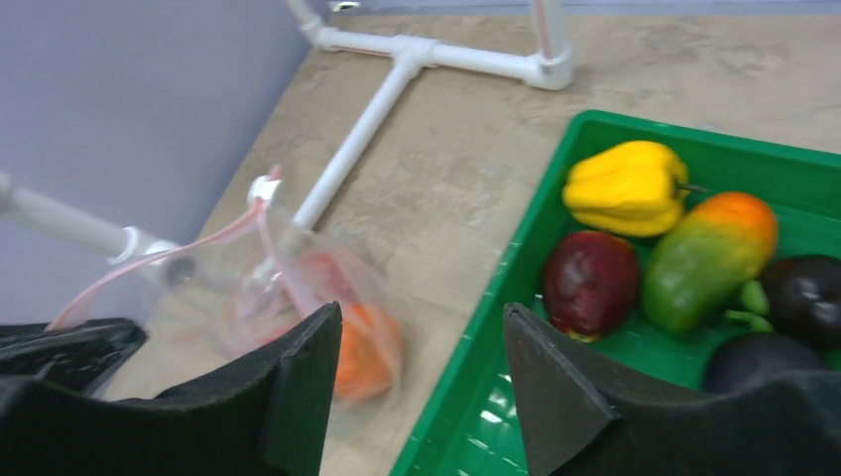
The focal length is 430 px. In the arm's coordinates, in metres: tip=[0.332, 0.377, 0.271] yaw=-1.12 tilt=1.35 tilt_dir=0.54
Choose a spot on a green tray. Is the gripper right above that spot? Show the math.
Green tray: pixel (465, 441)
Going straight down, the gripper lands at: (540, 418)
Error right in the image ≈ -0.064 m
Error up in the image ≈ -0.015 m
Image right, in the arm's axes = (cos(yaw), sin(yaw)) = (cos(-1.12), sin(-1.12)) = (0.436, -0.900)
Image up, in the arm's axes = (-sin(yaw), cos(yaw)) = (0.900, 0.436)
Move = error right × image right + error up × image up = -0.064 × (0.436, -0.900) + (-0.015) × (0.900, 0.436) = (-0.041, 0.051) m
Target = tip + move = (0.332, 0.377) + (-0.041, 0.051) = (0.291, 0.428) m
Distance to move = √((-0.041)² + 0.051²) = 0.065 m
Lined up (within 0.02 m)? 0.065 ≥ 0.02, so no
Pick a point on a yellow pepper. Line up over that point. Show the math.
Yellow pepper: pixel (626, 188)
Going straight down, the gripper lands at: (540, 418)
Error right in the image ≈ 0.097 m
Error up in the image ≈ 0.150 m
Image right, in the arm's axes = (cos(yaw), sin(yaw)) = (cos(-1.12), sin(-1.12)) = (0.436, -0.900)
Image up, in the arm's axes = (-sin(yaw), cos(yaw)) = (0.900, 0.436)
Move = error right × image right + error up × image up = 0.097 × (0.436, -0.900) + 0.150 × (0.900, 0.436) = (0.177, -0.022) m
Target = tip + move = (0.332, 0.377) + (0.177, -0.022) = (0.509, 0.355) m
Distance to move = √(0.177² + (-0.022)²) = 0.178 m
Lined up to begin with (within 0.02 m)? 0.178 ≥ 0.02, so no
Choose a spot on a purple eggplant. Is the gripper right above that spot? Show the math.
Purple eggplant: pixel (758, 356)
Going straight down, the gripper lands at: (540, 418)
Error right in the image ≈ 0.144 m
Error up in the image ≈ 0.018 m
Image right, in the arm's axes = (cos(yaw), sin(yaw)) = (cos(-1.12), sin(-1.12)) = (0.436, -0.900)
Image up, in the arm's axes = (-sin(yaw), cos(yaw)) = (0.900, 0.436)
Move = error right × image right + error up × image up = 0.144 × (0.436, -0.900) + 0.018 × (0.900, 0.436) = (0.079, -0.122) m
Target = tip + move = (0.332, 0.377) + (0.079, -0.122) = (0.411, 0.255) m
Distance to move = √(0.079² + (-0.122)²) = 0.145 m
Lined up (within 0.02 m)? 0.145 ≥ 0.02, so no
